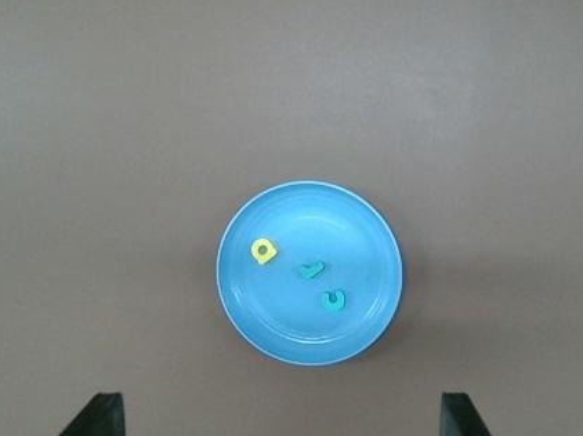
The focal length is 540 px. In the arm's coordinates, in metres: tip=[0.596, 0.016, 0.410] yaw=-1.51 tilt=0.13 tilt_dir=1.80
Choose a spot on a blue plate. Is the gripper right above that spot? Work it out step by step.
Blue plate: at (288, 327)
Where the gripper would land: (357, 217)
Offset right in the picture ~ -0.078 m
Offset up in the picture ~ -0.123 m
Picture right, in the arm's axes = (cos(yaw), sin(yaw)) = (cos(-1.51), sin(-1.51)) = (0.061, -0.998)
Picture up, in the arm's axes = (-sin(yaw), cos(yaw)) = (0.998, 0.061)
Move = offset right * picture right + offset up * picture up = -0.078 * (0.061, -0.998) + (-0.123) * (0.998, 0.061) = (-0.128, 0.070) m
Target = tip + move = (0.596, 0.016) + (-0.128, 0.070) = (0.468, 0.086) m
Length of the move = sqrt((-0.128)**2 + 0.070**2) = 0.146 m
Lined up (within 0.02 m)? 0.146 >= 0.02, so no
